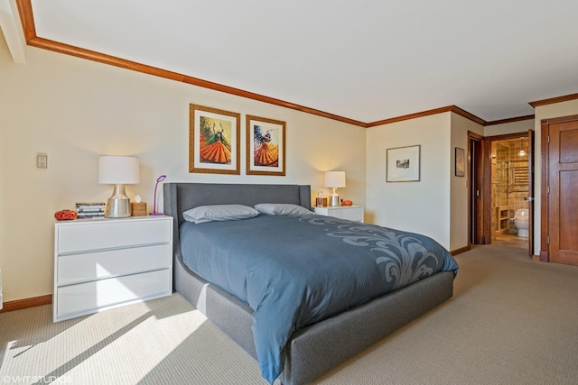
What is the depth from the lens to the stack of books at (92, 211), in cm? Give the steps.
Edges: (76, 210), (105, 210)
Physical span across the line of sight ≈ 26.2 cm
Apparent span = 105 - 76 = 29 px
Focal length ≈ 290 px
Distance = focal length * physical span / apparent span = 290 * 26.2 / 29 = 262.0 cm
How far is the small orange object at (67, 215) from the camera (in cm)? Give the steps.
Edges: (54, 215), (77, 214)
Physical span across the line of sight ≈ 19.5 cm
Apparent span = sqrt((77 - 54)^2 + (215 - 214)^2) = 23 px
Distance = focal length * physical span / apparent span = 290 * 19.5 / 23 = 245.9 cm
